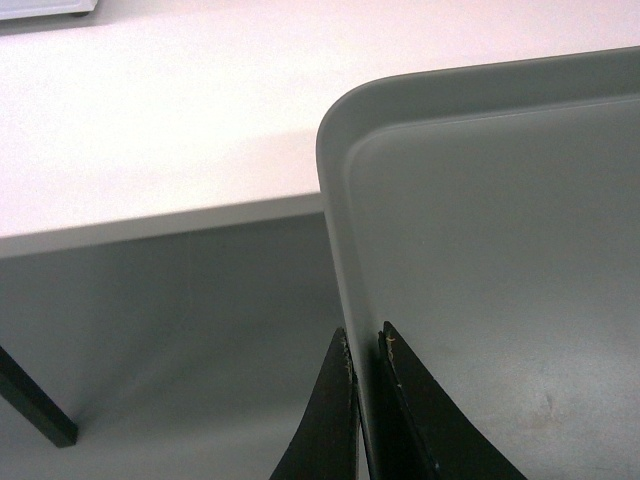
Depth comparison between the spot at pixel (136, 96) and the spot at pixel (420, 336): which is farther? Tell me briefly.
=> The spot at pixel (136, 96) is farther.
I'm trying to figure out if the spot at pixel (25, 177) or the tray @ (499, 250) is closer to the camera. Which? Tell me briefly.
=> Going with the tray @ (499, 250).
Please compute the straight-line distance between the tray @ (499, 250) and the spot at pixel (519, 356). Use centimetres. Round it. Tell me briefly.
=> It comes to 3 cm.
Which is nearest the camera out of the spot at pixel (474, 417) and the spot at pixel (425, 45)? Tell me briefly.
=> Should be the spot at pixel (474, 417).
